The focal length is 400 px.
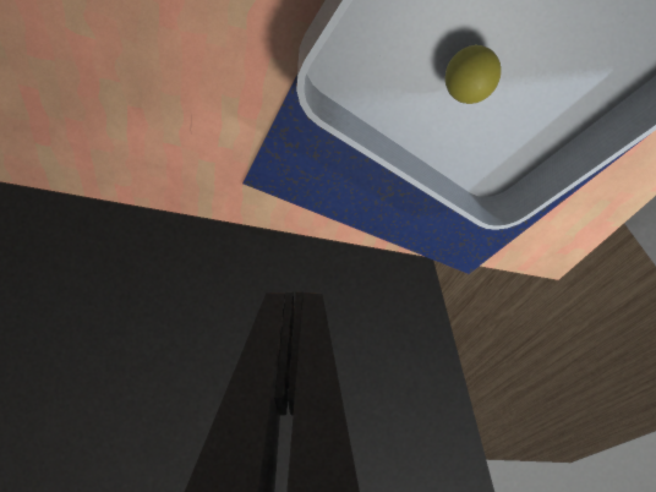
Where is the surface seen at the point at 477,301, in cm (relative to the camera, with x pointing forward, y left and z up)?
(220.3, -85.2, -31.7)

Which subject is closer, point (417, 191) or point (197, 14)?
point (197, 14)

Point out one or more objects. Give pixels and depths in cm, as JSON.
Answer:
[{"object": "ball", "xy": [473, 74], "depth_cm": 28.0}, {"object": "tray", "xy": [551, 93], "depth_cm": 33.1}]

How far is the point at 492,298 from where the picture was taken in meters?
2.181

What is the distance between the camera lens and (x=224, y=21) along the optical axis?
29.2 centimetres

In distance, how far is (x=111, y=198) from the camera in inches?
16.10

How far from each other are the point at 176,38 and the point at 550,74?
11.43 inches

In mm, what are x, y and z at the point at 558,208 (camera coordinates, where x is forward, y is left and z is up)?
(433, -256, 41)

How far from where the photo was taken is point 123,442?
50.6cm

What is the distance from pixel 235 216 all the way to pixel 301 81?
192mm

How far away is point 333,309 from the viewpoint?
2.421 feet

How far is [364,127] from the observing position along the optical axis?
0.337m

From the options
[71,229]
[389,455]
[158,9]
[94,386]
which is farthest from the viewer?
[71,229]

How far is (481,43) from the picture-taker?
11.85 inches

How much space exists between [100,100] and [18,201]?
1.708 feet

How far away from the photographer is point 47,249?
0.663 m

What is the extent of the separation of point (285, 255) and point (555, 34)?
58.6cm
